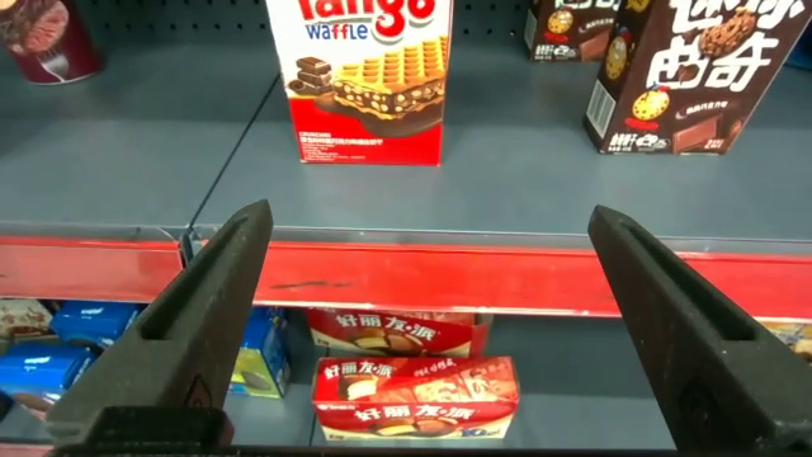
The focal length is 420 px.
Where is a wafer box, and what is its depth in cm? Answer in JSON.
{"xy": [362, 48], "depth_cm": 24.1}
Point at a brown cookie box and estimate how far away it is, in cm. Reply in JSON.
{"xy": [694, 55], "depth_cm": 24.9}
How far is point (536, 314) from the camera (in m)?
0.25
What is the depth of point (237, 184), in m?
0.28
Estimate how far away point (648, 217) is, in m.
0.25
